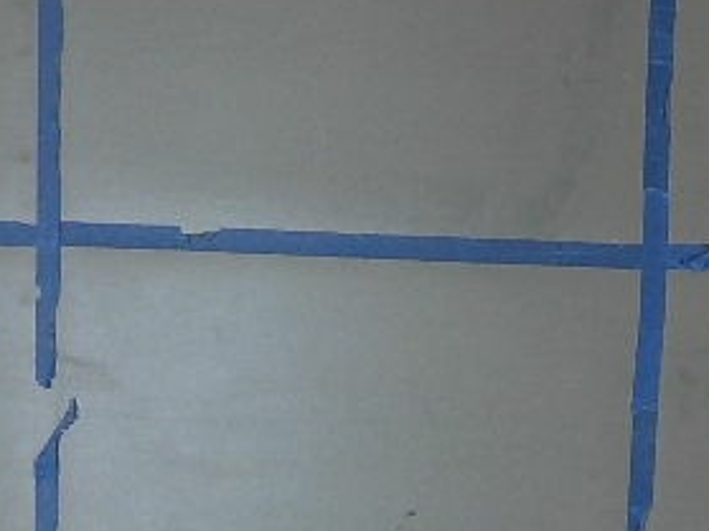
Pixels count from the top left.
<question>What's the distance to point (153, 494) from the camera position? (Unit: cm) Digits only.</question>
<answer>50.5</answer>
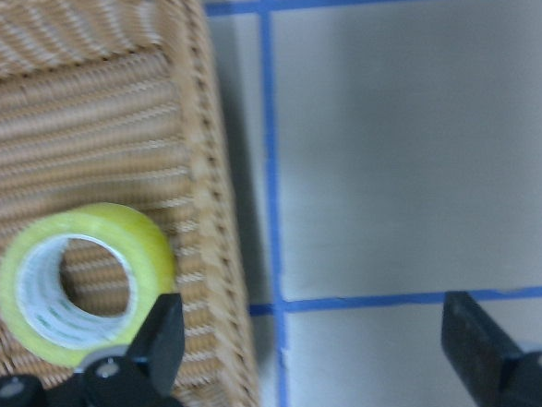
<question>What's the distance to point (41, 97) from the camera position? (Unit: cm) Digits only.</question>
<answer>33.2</answer>
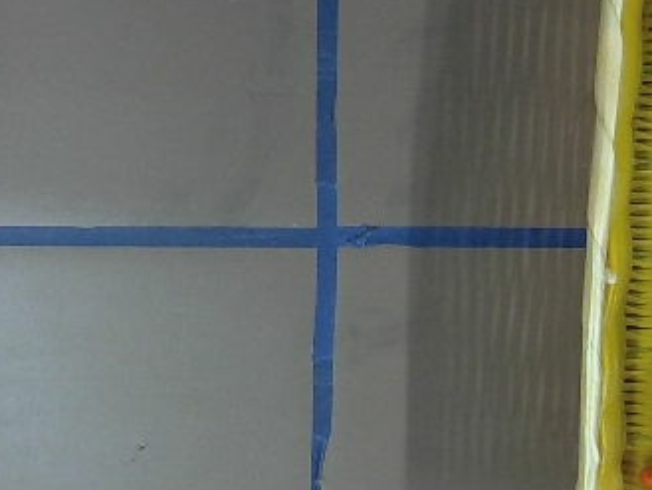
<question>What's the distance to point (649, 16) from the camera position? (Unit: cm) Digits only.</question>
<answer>44.4</answer>
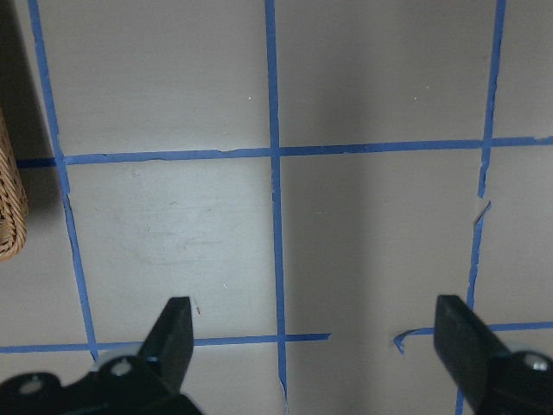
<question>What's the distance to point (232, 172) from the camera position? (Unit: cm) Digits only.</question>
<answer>45.6</answer>
